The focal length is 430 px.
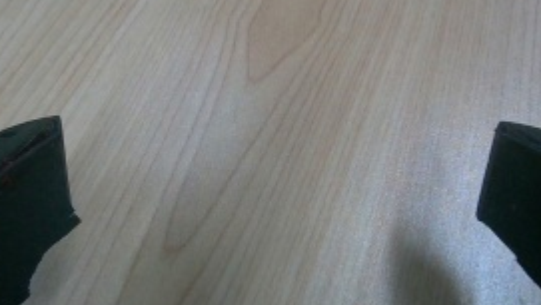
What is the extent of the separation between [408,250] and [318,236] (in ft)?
0.07

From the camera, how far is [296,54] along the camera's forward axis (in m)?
0.14

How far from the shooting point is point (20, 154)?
2.75 inches

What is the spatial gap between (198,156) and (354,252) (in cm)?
5.0

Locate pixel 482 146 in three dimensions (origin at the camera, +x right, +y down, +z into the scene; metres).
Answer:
(0.060, -0.002, 0.129)

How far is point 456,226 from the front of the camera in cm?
11.8

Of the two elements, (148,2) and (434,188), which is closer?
(434,188)

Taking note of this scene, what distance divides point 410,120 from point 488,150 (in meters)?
0.02

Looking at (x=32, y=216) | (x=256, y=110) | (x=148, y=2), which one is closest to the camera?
(x=32, y=216)

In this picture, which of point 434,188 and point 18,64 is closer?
point 434,188

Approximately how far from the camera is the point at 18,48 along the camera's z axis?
147mm

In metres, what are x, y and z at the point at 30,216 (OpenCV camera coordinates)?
(-0.041, 0.011, 0.072)

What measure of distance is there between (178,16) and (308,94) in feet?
0.19

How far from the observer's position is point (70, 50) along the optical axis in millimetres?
146

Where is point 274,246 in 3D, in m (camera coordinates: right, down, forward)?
(0.001, 0.024, 0.115)

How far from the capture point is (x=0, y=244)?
66 mm

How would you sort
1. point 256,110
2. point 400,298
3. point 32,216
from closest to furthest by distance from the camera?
point 32,216
point 400,298
point 256,110

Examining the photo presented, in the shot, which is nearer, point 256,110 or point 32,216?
point 32,216

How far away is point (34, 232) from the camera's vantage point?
74 millimetres

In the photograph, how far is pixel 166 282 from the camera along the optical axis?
110 mm

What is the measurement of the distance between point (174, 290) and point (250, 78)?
0.07 m

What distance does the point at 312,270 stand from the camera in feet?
0.37

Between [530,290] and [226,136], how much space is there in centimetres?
8.6
